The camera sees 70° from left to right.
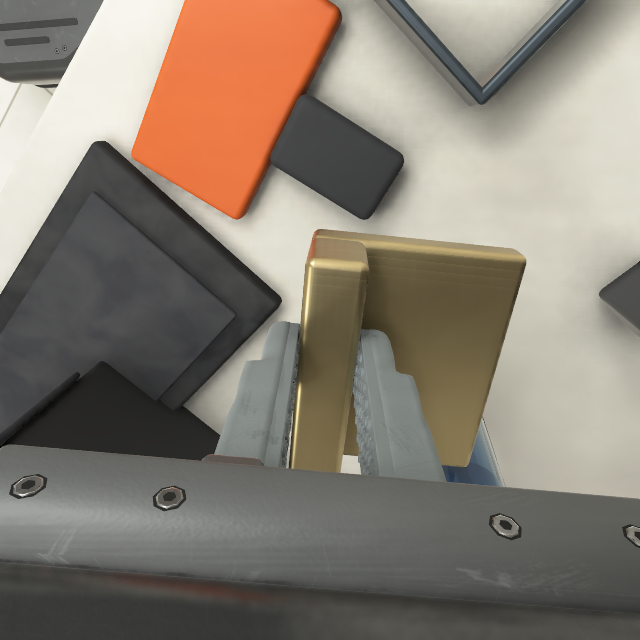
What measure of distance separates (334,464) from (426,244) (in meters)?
0.088

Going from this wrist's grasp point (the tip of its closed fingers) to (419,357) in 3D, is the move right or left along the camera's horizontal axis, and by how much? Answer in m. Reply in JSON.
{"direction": "right", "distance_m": 0.038}

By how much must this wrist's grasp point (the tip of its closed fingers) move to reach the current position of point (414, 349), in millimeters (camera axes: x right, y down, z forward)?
(35, 1, 18)

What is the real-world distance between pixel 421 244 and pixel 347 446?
95 mm

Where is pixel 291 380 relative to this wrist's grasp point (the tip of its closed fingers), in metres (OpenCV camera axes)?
(-0.010, 0.006, -0.039)

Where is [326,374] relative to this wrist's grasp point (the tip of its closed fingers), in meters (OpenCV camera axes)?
(0.000, 0.008, -0.010)

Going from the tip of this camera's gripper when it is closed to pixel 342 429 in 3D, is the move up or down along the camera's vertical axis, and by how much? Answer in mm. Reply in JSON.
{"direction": "down", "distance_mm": 28}

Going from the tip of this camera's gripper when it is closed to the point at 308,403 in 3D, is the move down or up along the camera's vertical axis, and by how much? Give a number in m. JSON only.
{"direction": "down", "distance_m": 0.018}

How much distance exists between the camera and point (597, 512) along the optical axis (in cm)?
7.3

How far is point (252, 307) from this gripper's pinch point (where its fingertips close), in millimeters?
205

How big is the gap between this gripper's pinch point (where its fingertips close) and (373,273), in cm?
3.4

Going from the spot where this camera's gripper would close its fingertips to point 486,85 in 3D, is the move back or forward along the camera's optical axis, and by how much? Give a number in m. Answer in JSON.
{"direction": "forward", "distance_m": 0.094}

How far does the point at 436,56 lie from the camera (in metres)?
0.256

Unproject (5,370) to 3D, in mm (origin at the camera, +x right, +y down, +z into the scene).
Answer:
(-287, 46, 414)

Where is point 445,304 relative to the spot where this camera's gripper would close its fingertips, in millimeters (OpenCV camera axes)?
(45, -17, 10)

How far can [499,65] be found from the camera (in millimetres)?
268

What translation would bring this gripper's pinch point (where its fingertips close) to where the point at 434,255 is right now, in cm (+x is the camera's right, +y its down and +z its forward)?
(3.9, -3.4, 0.2)

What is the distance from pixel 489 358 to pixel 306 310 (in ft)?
0.273

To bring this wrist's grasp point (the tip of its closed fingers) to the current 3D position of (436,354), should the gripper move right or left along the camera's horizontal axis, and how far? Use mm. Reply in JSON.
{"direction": "right", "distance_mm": 44}

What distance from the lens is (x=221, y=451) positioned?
0.096 metres
